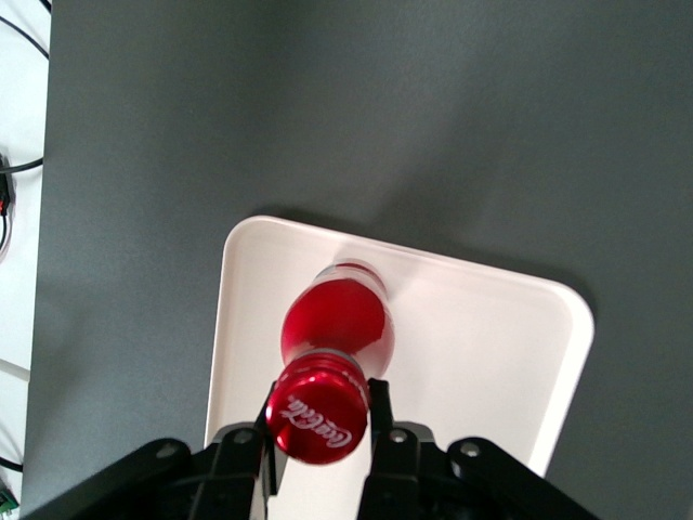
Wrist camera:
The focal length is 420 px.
The distance between the lens and point (x=280, y=407) is 12.0 cm.
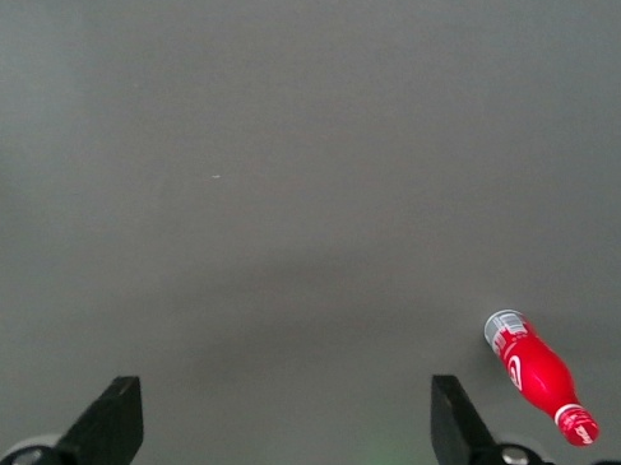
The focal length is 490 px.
The distance between the lens and point (x=453, y=343) is 59.9 cm.
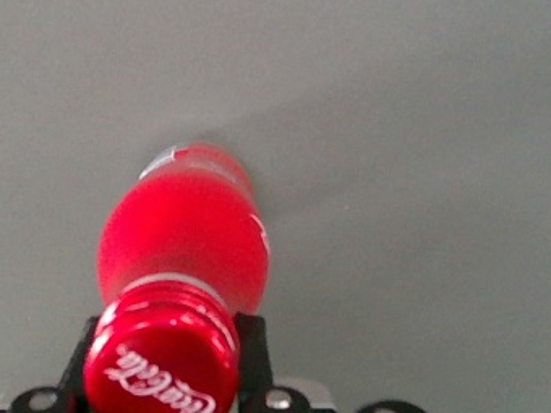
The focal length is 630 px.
The distance between the lens and point (x=290, y=323) is 34.3 cm.
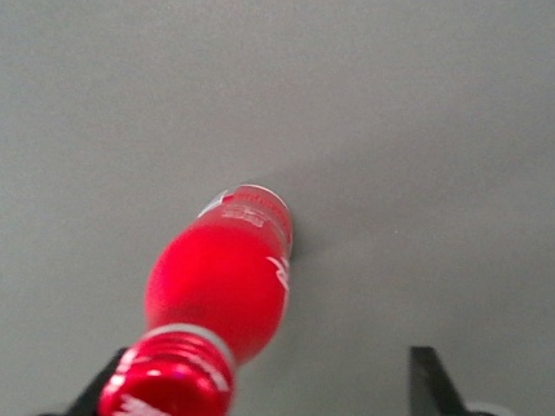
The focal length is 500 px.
The distance between the lens and the coke bottle at (x=224, y=290) is 14.7 cm.
